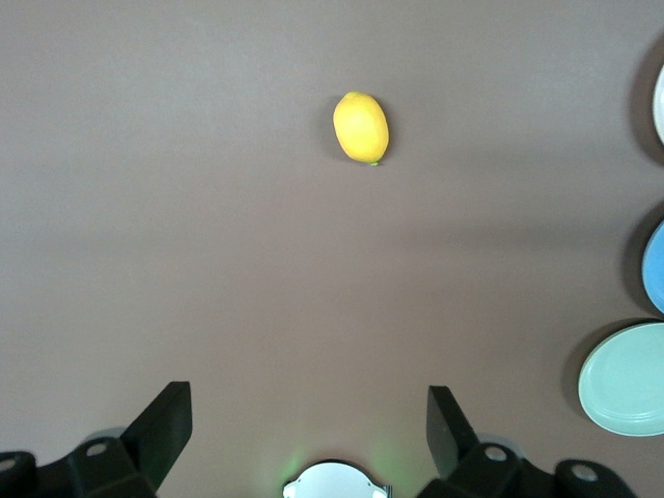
(1) What is the depth value of pixel 472,84?
Solution: about 49.8 cm
(2) Is pixel 146,191 more than 80 cm from where the picture was taken?
Solution: no
(3) Of pixel 68,237 and the lemon seen at 361,128, which sits deeper in the scene?
Solution: pixel 68,237
(4) What's the distance to pixel 174,429 from the camera position?
Solution: about 13.6 cm
(5) Report the depth value at pixel 97,388.
Solution: about 69.9 cm
